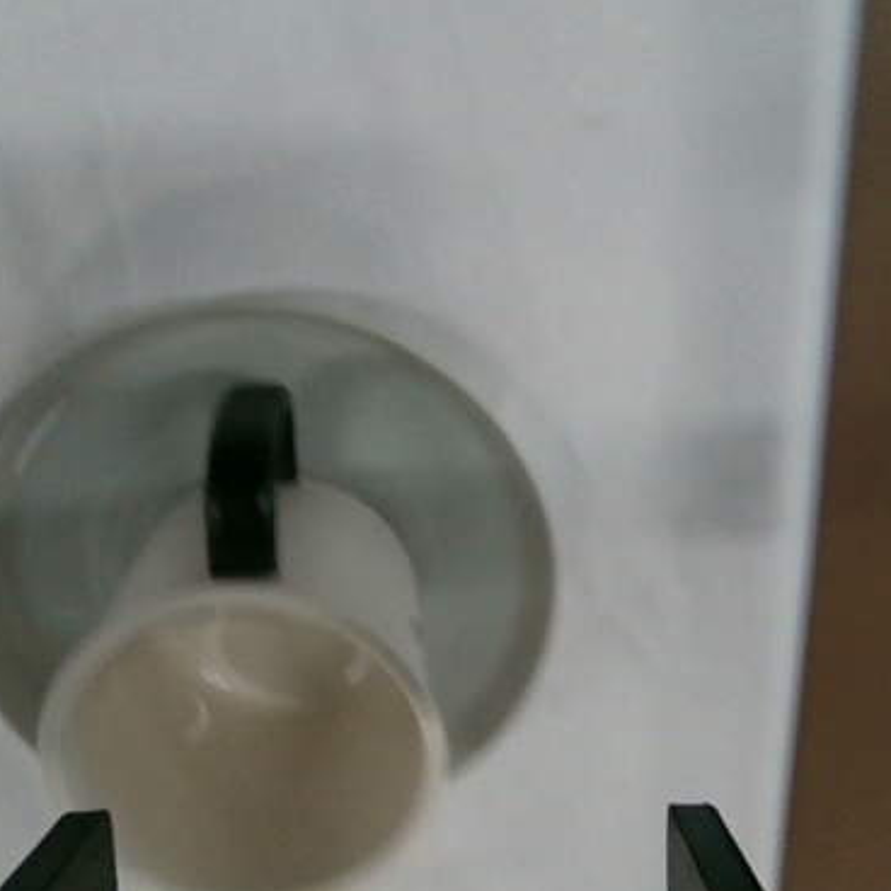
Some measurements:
[INFO] hand move to the handle (cm): left 3.5, up 5.5 and forward 5.6
